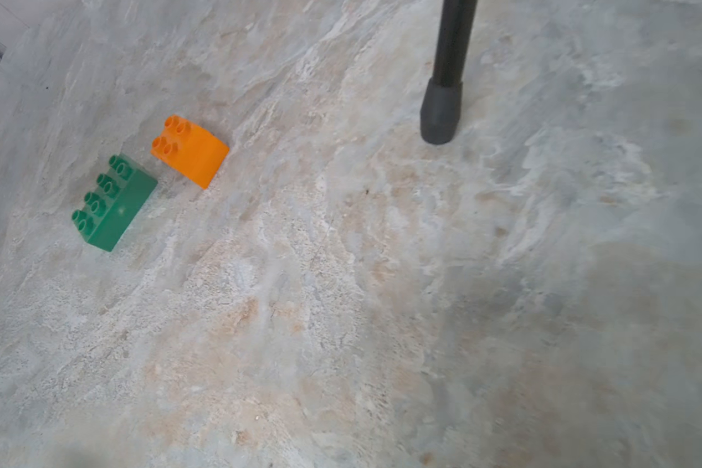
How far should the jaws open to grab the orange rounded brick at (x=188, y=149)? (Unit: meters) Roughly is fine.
0.03 m
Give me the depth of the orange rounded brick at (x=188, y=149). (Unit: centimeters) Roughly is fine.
25 cm
